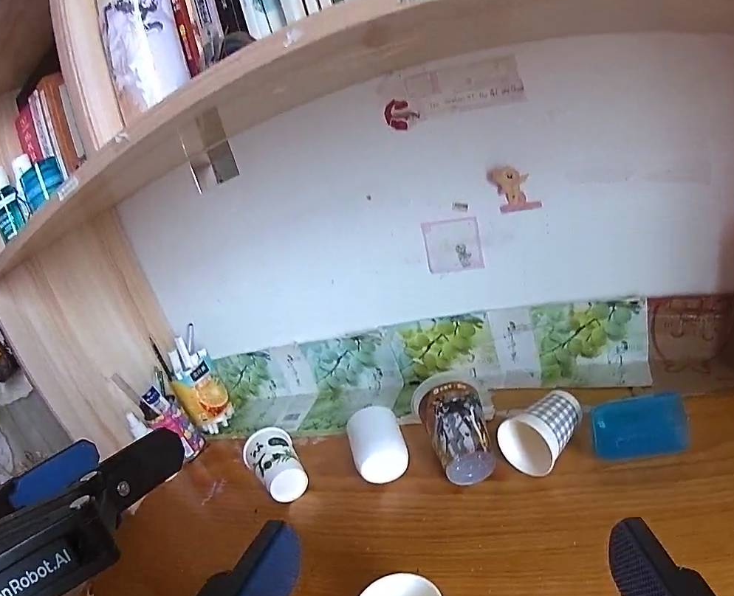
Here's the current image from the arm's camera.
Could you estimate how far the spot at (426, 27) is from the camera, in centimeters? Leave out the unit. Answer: 27.7
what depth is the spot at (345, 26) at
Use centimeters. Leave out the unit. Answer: 22.3
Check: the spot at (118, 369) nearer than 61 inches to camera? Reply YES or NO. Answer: YES
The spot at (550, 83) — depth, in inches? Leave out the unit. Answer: 17.7
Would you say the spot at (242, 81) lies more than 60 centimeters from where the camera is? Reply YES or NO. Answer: NO
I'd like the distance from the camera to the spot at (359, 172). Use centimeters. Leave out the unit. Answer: 57.8
